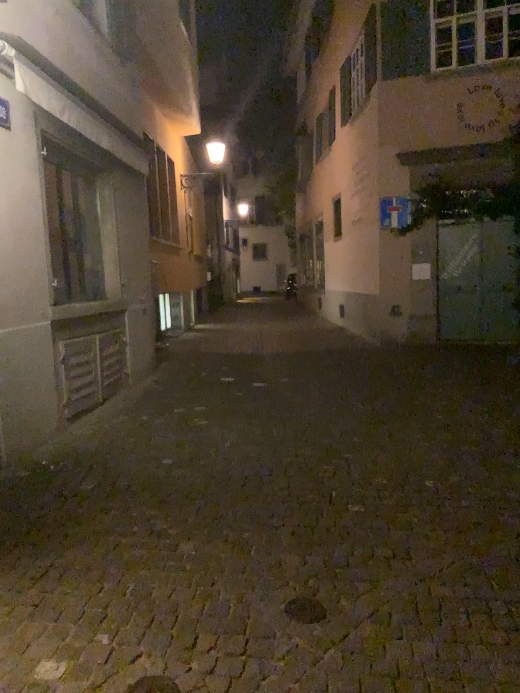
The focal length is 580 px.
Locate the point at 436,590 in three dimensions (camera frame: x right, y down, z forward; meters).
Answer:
(0.82, 1.17, 2.69)

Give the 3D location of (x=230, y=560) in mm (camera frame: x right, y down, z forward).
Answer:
(-145, 1117, 2924)

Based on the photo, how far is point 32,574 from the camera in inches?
109

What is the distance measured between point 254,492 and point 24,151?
322 cm

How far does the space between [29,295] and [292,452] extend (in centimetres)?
244

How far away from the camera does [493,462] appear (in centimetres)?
431

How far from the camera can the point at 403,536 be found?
3.22m

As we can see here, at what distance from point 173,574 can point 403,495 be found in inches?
66.1

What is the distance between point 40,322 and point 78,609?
8.99ft

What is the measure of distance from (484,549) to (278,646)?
1375mm

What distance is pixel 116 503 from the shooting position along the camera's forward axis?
11.8 ft

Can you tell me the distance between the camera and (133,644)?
2.27 m

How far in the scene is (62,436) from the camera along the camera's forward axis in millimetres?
4961

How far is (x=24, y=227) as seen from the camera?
15.1ft

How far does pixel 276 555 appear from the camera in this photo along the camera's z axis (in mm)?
2986

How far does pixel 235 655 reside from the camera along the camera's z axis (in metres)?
2.23

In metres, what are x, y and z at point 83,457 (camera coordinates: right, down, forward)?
(-1.33, 0.90, 4.41)
